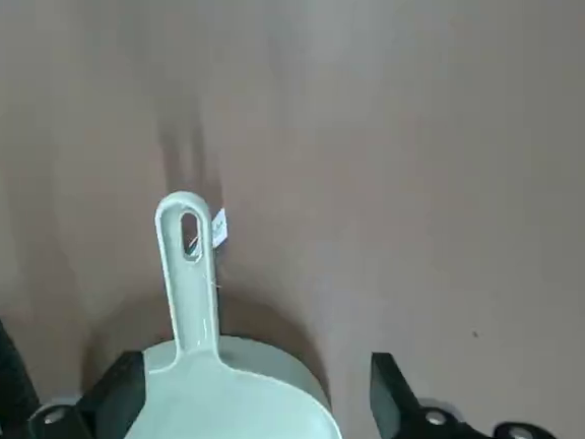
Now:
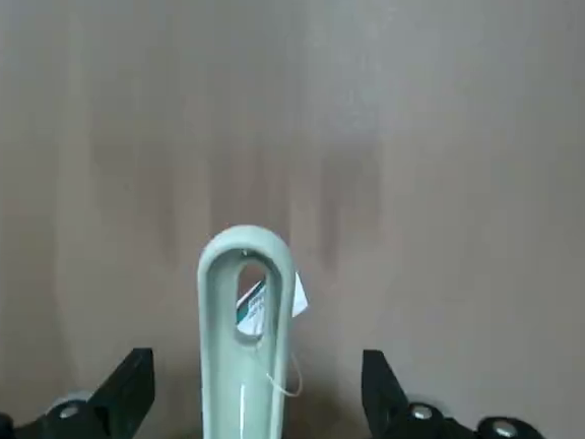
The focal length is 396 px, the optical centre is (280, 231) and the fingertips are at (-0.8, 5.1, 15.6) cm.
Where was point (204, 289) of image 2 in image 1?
[160, 230]
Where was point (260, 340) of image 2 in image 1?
[198, 257]
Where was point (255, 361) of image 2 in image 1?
[195, 269]
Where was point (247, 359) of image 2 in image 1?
[190, 269]
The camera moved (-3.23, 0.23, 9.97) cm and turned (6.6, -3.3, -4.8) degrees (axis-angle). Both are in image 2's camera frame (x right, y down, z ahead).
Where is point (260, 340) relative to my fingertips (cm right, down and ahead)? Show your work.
In image 1: (198, 257)
Lens distortion: small
Without the rotation = (198, 257) rotated by (-6.6, 3.3, 4.8) degrees = (217, 297)
Shift in x = 217 - 260 = -43 px
Pixels from centre = 217 - 280 = -63 px
Depth = (focal length * move right - pixels from centre * move ahead) / shift = (396 * (-3.23) - (-63) * 9.97) / (-43) = (-1279.08 - (-628.11)) / (-43) = -650.97 / (-43) = 15.1 cm
Right of the camera = (x - centre x) * depth / focal length = (260 - 280) * 15.1 / 396 = -0.8 cm
Down from the camera = (y - centre y) * depth / focal length = (340 - 231) * 15.1 / 396 = 4.2 cm
From the fingertips = (right, down, depth) - fingertips = (-0.8, 4.2, 15.1) - (-0.8, 5.1, 15.6) = (0.0, -0.9, -0.5) cm
Between the fingers? yes
